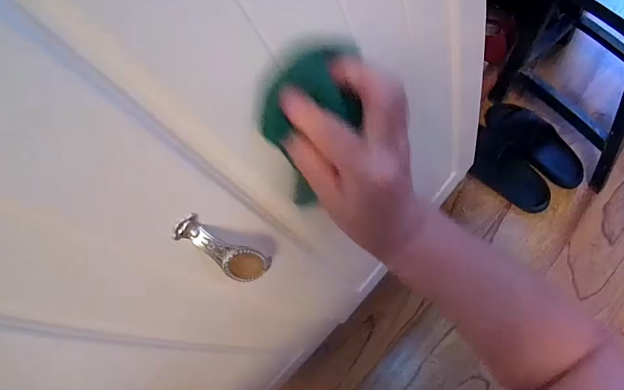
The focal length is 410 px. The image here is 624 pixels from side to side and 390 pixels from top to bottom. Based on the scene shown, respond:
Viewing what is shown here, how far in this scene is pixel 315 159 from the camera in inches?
10.01

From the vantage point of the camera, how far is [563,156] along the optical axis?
0.752 m

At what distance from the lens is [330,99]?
23.6 centimetres

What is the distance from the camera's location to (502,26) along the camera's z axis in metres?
0.760

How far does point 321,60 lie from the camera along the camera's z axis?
0.230 m

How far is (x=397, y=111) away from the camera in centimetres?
24.5

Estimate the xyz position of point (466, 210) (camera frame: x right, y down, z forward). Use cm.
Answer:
(31.8, 2.6, 79.1)

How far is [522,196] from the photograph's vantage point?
0.758 metres

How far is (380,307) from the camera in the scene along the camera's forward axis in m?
0.781

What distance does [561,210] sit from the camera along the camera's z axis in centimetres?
73.6

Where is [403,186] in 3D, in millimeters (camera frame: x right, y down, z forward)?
(59, -6, 257)
